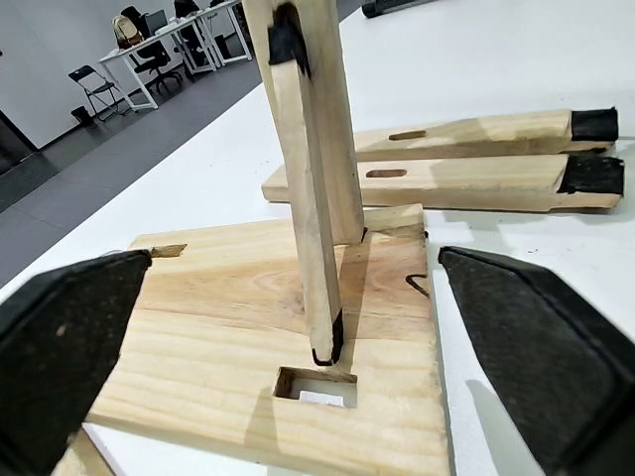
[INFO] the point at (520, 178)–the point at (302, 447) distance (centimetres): 19
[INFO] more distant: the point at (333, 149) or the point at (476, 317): point at (333, 149)
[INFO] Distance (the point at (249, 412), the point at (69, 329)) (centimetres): 9
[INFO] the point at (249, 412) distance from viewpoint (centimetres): 13
